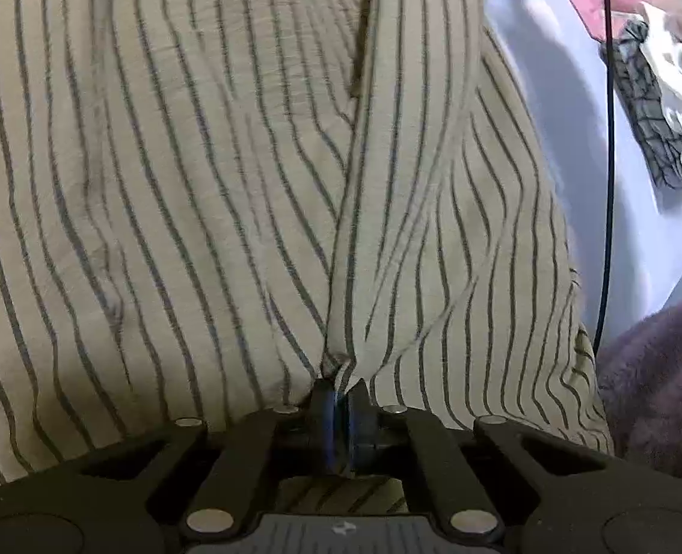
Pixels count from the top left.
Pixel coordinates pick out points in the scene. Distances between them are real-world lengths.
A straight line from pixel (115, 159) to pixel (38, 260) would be 4.1 centimetres long.
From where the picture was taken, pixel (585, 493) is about 6.1 centimetres away.
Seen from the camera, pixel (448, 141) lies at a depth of 19.3 centimetres.
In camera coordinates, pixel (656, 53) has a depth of 38.0 centimetres.
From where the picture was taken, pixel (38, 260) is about 10.4 centimetres away.
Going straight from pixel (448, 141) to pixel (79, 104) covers 15.1 centimetres.
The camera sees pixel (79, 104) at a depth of 11.1 centimetres.
